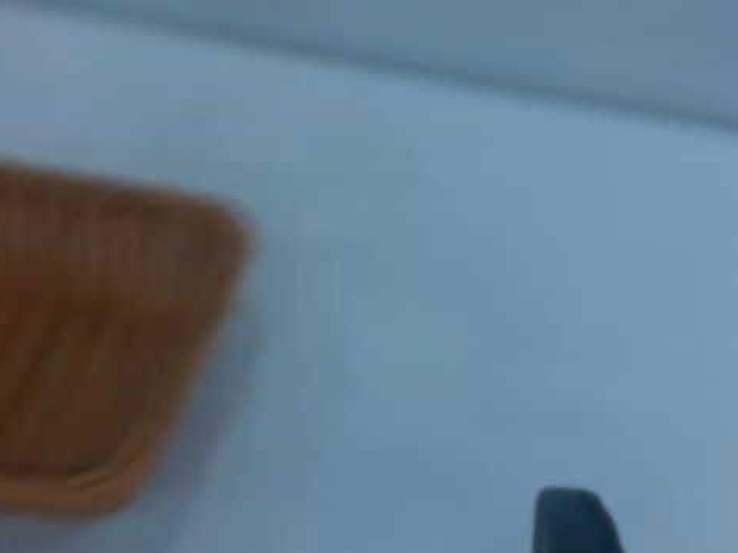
**What's the as-the-crow-flies distance from the spot at pixel [712, 30] to the spot at pixel [227, 224]?
1. 0.854 metres 2. 1.703 metres 3. 0.428 metres 4. 0.214 metres**
3

**Check if the spot at pixel [227, 224] is closer to camera than the spot at pixel [676, 318].
1. No 2. Yes**
2

**The spot at pixel [712, 30] is it farther from camera than the spot at pixel [306, 502]?
1. Yes 2. No**
1

**How far from the camera would you say the spot at pixel [386, 207] is?
1. 1.052 metres 2. 0.681 metres**
2

**Give the depth of the spot at pixel [434, 13] relative to the camera.
1. 0.778 metres 2. 2.617 metres 3. 0.425 metres 4. 1.427 metres**
1

